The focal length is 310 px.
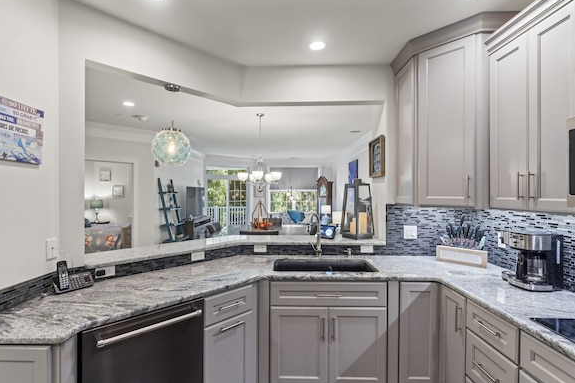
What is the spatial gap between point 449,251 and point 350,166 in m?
5.33

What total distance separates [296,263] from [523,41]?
2.03 meters

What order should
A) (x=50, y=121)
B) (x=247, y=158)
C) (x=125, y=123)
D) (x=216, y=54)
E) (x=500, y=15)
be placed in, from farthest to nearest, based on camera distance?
(x=247, y=158)
(x=125, y=123)
(x=216, y=54)
(x=500, y=15)
(x=50, y=121)

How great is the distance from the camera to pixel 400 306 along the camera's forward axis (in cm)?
215

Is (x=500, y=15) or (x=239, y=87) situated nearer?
(x=500, y=15)

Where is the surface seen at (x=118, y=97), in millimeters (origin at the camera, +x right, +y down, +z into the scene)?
(-1954, -1085, 3528)

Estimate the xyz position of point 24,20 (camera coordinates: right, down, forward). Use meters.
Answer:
(-1.31, -0.85, 1.51)

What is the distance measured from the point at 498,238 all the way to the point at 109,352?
2.57 metres

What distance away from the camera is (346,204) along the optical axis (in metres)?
3.06

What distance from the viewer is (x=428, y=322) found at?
214 cm

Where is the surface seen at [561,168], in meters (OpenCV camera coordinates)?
(1.29, -0.11, 1.51)

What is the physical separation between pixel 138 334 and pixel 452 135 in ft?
7.37

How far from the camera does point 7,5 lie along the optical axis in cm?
142

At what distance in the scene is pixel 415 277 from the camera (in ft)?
7.01

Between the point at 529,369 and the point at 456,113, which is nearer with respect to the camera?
the point at 529,369

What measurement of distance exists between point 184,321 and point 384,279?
1.32m

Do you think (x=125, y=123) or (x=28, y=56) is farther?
(x=125, y=123)

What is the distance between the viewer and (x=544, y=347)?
4.15 ft

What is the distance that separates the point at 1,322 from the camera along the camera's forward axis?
127cm

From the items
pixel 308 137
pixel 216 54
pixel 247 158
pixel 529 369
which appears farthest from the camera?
pixel 247 158

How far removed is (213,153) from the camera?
8.69 meters

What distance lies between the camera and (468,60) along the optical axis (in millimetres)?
2113

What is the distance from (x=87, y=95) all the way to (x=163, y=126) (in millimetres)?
1684
